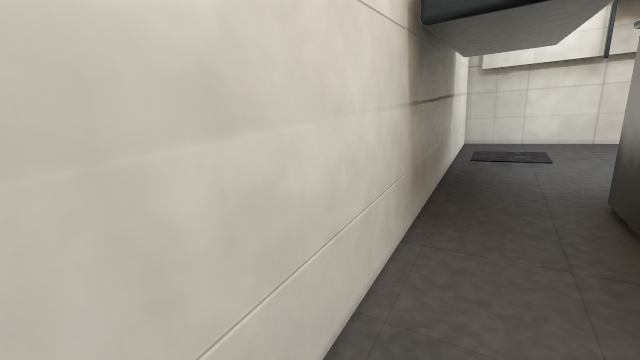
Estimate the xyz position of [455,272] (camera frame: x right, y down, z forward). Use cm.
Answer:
(49.8, 34.0, 105.3)

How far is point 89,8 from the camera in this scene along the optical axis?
278 mm

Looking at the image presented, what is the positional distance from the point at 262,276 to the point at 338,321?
1.302ft

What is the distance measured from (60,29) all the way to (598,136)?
4.098 metres

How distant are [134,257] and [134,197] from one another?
69mm

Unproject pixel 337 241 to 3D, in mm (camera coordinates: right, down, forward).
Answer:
(47, 165, 768)

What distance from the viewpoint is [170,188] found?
0.360m

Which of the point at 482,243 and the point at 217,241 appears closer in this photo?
the point at 217,241

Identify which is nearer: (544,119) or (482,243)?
(482,243)

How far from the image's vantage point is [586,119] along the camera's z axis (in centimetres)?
294.9

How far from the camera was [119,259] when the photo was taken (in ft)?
1.036

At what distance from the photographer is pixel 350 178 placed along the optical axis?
81.1cm

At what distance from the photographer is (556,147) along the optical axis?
2.945 m

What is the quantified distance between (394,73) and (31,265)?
43.01 inches

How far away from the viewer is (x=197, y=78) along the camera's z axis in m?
0.382

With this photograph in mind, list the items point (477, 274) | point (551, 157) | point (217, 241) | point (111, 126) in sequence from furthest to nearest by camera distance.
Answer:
point (551, 157) > point (477, 274) > point (217, 241) > point (111, 126)

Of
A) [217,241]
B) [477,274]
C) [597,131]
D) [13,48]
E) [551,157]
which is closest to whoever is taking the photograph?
[13,48]

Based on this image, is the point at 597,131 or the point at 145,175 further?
the point at 597,131

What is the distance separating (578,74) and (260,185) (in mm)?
3771

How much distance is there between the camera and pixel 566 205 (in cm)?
154.5

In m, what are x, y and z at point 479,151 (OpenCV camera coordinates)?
(1.660, -0.297, 2.984)

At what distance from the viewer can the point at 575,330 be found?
2.513ft

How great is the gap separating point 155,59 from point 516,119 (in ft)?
12.568
